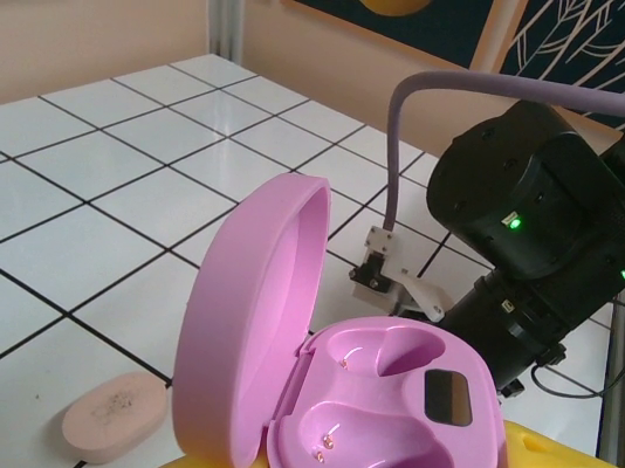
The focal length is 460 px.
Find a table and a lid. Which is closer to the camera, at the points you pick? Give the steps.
Table: at (70, 152), depth ≈ 48.2 cm
Lid: at (252, 316), depth ≈ 5.5 cm
Comparison: 5.5 < 48.2
Closer to the camera: lid
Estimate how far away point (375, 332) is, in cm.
10.4
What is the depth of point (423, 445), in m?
0.077
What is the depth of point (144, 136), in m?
0.537
